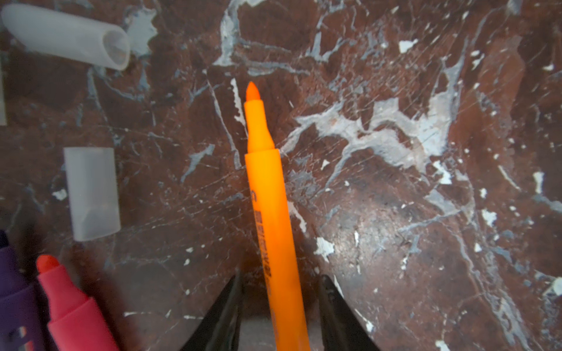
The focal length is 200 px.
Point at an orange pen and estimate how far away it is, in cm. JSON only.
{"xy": [267, 197], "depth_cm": 8.1}
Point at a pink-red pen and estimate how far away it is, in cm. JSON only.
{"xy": [69, 303], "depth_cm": 8.9}
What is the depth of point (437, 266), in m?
0.099
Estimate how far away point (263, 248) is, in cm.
8.5
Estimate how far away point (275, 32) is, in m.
0.087
